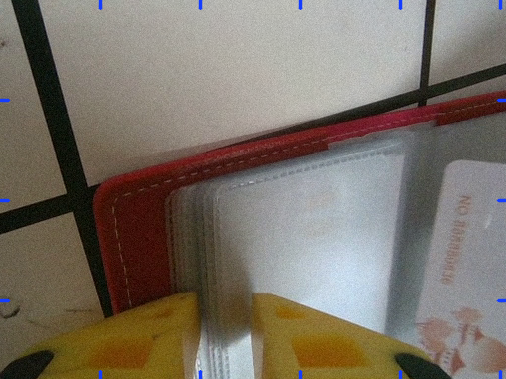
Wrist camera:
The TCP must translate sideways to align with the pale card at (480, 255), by 6.4 cm right.
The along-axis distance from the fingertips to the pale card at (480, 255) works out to 0.8 cm.
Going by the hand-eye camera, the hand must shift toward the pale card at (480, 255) up.
